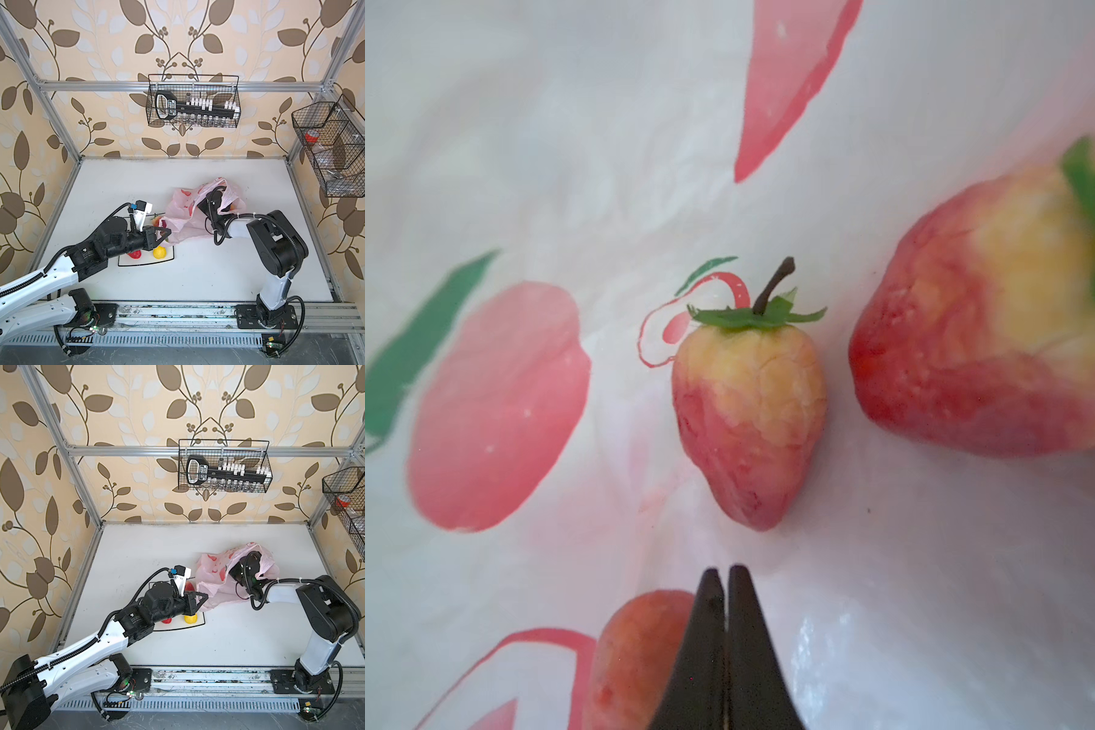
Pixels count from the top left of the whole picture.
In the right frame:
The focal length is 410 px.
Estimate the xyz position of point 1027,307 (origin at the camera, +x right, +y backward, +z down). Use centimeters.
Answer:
(5.2, -7.2, -1.0)

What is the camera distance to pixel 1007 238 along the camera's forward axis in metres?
0.074

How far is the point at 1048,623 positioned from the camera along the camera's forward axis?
0.324 ft

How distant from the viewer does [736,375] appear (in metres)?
0.117

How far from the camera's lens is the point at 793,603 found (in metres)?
0.146

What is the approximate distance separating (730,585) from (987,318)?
0.231 ft

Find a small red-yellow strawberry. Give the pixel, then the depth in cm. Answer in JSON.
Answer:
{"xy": [748, 405], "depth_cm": 11.7}

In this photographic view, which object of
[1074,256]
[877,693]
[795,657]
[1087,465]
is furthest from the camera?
[795,657]

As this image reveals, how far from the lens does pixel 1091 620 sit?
93 millimetres

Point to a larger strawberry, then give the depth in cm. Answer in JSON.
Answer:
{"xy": [1015, 317], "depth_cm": 7.3}

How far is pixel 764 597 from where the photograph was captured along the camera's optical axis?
15.6cm

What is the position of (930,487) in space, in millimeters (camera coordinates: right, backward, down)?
(58, -120, 33)

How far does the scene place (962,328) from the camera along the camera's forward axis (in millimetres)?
80

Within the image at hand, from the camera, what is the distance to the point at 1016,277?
0.073 meters

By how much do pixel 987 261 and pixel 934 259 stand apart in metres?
0.011

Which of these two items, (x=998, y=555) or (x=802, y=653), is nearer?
(x=998, y=555)

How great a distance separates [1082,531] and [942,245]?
0.071m

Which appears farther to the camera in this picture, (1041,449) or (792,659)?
(792,659)

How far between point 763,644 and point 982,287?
0.072 metres
